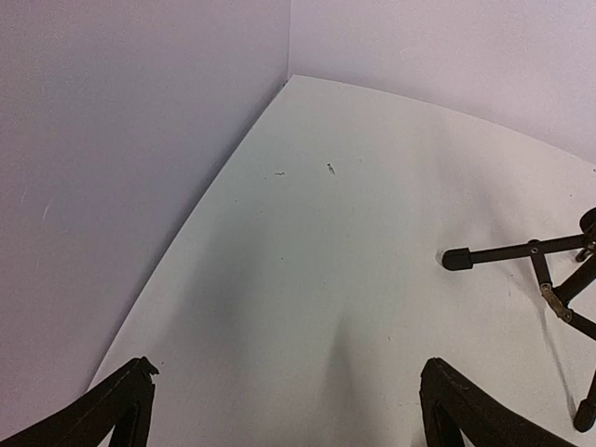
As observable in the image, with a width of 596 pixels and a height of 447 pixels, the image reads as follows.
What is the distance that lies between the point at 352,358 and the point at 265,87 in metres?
0.303

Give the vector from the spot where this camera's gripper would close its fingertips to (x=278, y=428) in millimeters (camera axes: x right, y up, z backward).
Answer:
(-5, -58, -50)

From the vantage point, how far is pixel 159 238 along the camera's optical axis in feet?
0.693

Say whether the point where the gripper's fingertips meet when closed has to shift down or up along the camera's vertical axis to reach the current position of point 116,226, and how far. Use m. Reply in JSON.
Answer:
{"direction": "up", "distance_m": 0.048}

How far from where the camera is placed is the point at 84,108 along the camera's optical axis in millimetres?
118

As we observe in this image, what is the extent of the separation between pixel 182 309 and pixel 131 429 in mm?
115

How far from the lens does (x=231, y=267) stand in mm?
212

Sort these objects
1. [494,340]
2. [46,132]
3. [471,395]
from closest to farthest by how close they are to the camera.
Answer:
1. [471,395]
2. [46,132]
3. [494,340]

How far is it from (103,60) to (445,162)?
12.25 inches

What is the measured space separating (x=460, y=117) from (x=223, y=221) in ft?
1.125

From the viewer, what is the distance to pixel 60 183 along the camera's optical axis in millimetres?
115

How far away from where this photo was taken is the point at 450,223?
244 millimetres

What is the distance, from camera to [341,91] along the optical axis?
399 millimetres

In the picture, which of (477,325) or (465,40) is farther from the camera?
(465,40)

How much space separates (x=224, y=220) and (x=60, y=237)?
0.133m

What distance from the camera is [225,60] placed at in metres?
0.240

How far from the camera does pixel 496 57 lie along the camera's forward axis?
322 mm

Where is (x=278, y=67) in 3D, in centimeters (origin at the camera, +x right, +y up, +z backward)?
(-1.3, 19.3, -37.7)

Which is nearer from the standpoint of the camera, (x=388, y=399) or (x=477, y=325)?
(x=388, y=399)

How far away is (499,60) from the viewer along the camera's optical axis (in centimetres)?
32.4

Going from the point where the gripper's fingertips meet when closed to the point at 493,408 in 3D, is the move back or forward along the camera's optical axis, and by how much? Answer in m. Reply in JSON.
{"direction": "back", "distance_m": 0.035}

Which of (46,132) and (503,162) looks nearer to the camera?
(46,132)

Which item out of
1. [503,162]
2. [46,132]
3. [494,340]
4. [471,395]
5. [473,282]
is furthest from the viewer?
[503,162]

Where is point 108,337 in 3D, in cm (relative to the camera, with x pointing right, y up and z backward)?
(-11.3, -7.5, -16.7)

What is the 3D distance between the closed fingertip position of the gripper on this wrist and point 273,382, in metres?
0.078

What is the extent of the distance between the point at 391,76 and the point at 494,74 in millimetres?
149

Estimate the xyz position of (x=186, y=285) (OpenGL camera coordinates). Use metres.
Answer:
(-0.068, -0.045, -0.201)
